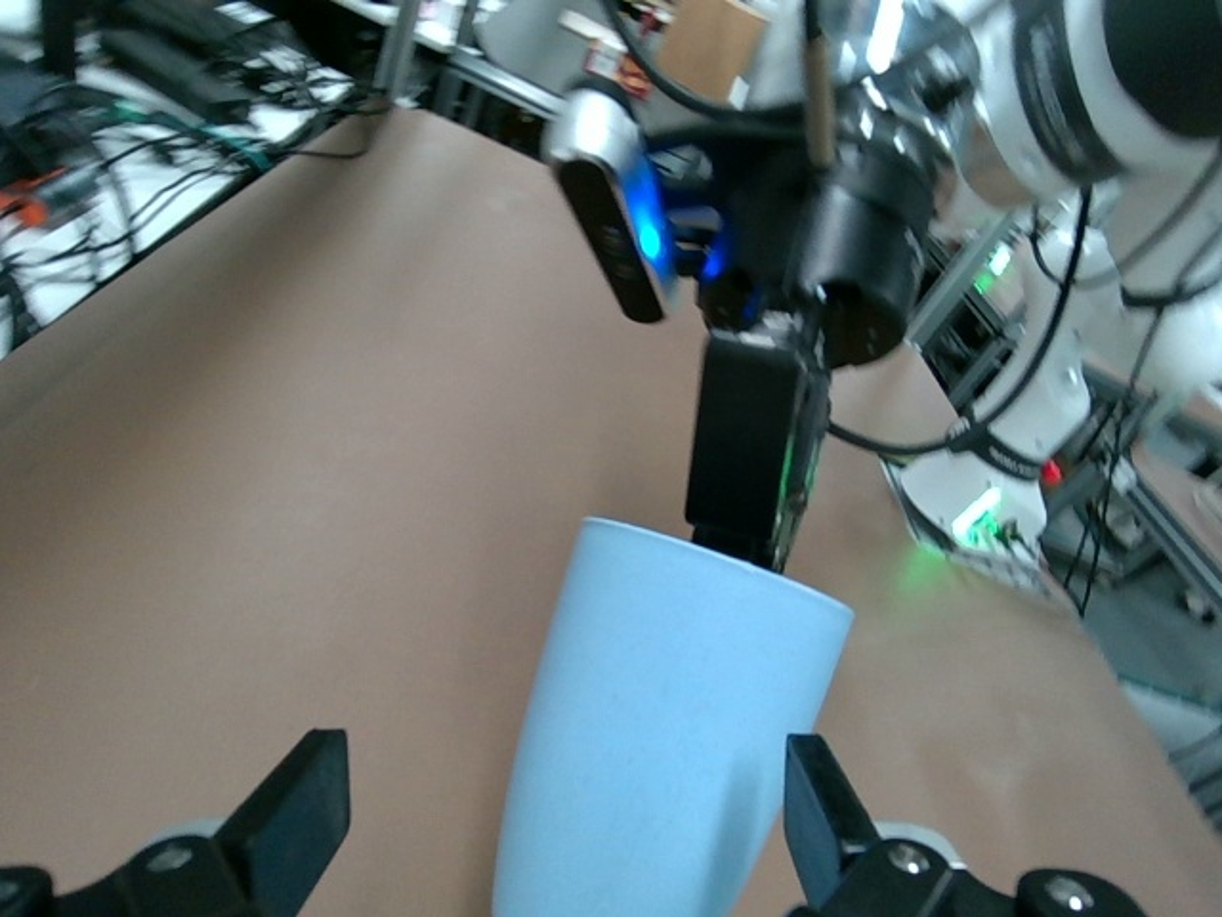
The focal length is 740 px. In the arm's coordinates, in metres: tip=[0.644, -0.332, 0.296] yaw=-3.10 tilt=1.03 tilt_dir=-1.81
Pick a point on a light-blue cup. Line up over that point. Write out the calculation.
Light-blue cup: pixel (690, 658)
Going straight down, the gripper lands at: (543, 783)
Gap right in the picture ≈ 0.020 m
Gap up in the picture ≈ 0.014 m
Picture right, in the arm's axes = (cos(yaw), sin(yaw)) = (cos(-3.10), sin(-3.10)) = (-0.999, -0.042)
Picture up, in the arm's axes = (-sin(yaw), cos(yaw)) = (0.042, -0.999)
Move = gap right × picture right + gap up × picture up = 0.020 × (-0.999, -0.042) + 0.014 × (0.042, -0.999) = (-0.019, -0.015) m
Goal = tip + move = (0.644, -0.332) + (-0.019, -0.015) = (0.625, -0.347) m
Length of the move = √((-0.019)² + (-0.015)²) = 0.024 m
Lined up before moving (within 0.02 m)? 0.024 ≥ 0.02, so no
